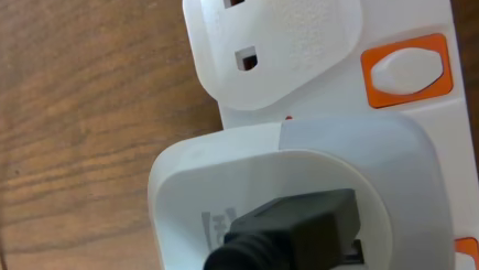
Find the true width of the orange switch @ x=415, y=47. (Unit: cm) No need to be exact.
2 cm.
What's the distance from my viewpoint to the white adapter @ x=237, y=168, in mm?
77 mm.
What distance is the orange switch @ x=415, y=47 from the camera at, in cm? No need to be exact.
9 cm.
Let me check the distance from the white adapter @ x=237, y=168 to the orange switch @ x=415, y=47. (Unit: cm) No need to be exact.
6 cm.
